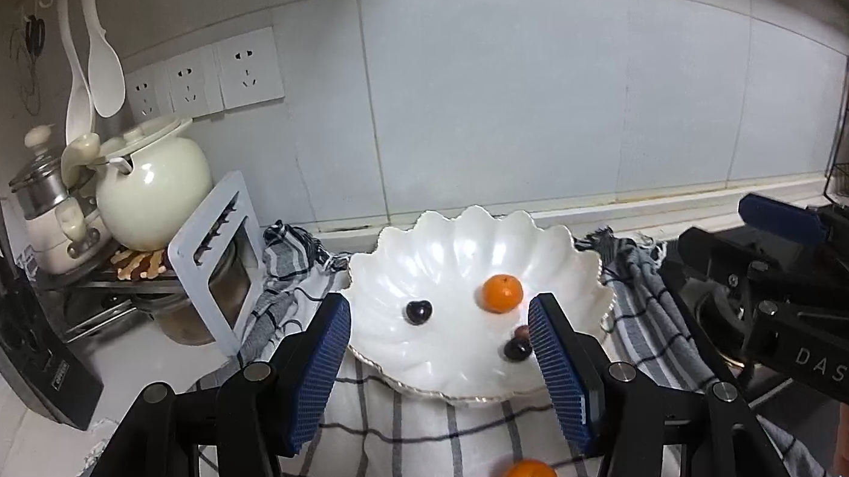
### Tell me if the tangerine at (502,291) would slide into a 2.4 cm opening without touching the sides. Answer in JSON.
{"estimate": false}

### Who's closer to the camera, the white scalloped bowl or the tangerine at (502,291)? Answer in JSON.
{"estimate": "tangerine"}

